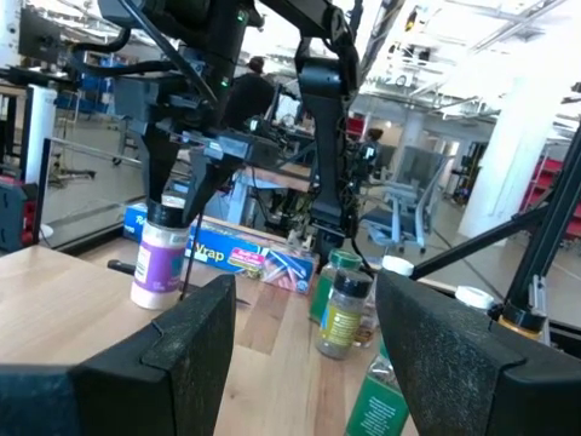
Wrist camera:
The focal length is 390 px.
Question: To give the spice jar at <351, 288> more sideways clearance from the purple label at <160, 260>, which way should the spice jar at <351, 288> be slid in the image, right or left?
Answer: Right

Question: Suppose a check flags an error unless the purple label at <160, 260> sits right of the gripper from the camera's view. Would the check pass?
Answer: No

